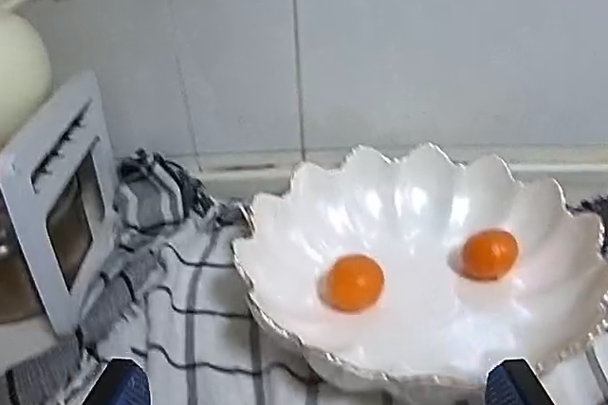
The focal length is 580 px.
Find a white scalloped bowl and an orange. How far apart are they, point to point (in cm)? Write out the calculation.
White scalloped bowl: pixel (436, 331), depth ≈ 42.2 cm
Orange: pixel (352, 284), depth ≈ 42.9 cm
Difference across the image ≈ 7.2 cm
Depth difference = 42.9 - 42.2 = 0.7 cm
Straight-line distance = sqrt(difference across the image^2 + depth difference^2) = sqrt(7.2^2 + 0.7^2) = 7.2 cm
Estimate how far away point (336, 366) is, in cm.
32.3
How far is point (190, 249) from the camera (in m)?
0.525
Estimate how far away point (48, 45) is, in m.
0.496
